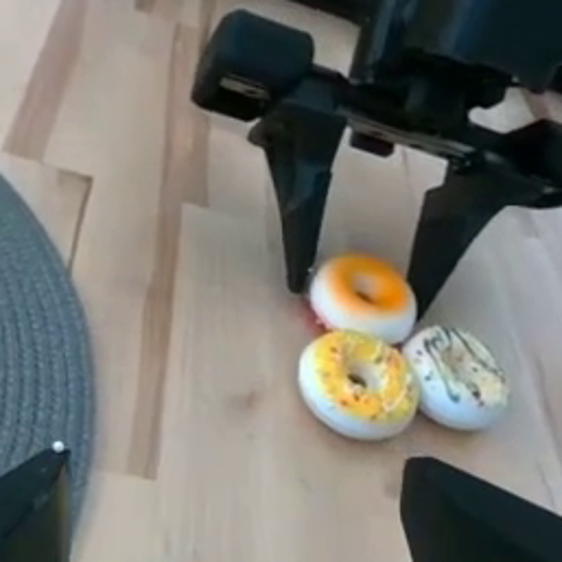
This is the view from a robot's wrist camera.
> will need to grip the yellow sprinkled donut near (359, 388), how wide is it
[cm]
4.6 cm
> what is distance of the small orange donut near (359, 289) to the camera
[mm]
315 mm
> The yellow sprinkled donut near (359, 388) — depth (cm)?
27.2 cm
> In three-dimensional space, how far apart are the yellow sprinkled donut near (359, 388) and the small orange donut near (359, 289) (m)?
0.061 m
